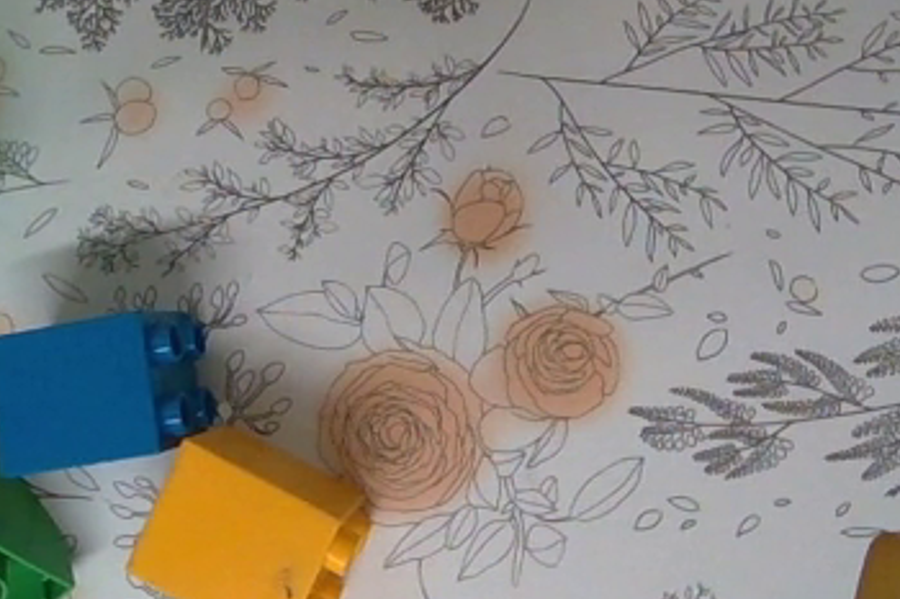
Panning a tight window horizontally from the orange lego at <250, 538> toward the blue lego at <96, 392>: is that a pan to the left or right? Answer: left
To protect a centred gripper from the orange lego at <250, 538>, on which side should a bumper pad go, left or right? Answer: left
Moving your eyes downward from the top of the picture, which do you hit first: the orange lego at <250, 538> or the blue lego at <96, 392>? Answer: the blue lego
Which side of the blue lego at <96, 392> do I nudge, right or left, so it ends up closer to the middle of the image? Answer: left
